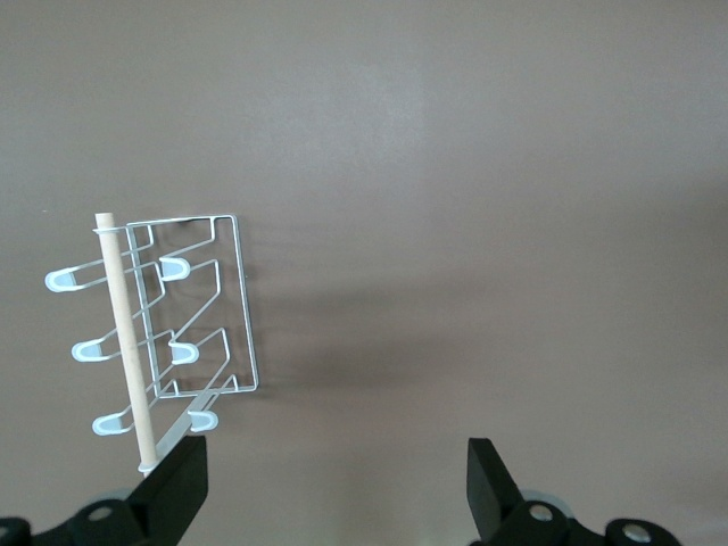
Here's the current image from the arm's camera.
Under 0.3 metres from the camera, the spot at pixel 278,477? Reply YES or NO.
NO.

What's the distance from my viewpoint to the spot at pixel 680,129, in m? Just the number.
0.523

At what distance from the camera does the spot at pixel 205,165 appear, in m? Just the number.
0.523

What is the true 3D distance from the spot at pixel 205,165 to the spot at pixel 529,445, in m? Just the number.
0.557

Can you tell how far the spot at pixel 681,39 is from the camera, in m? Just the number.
0.503

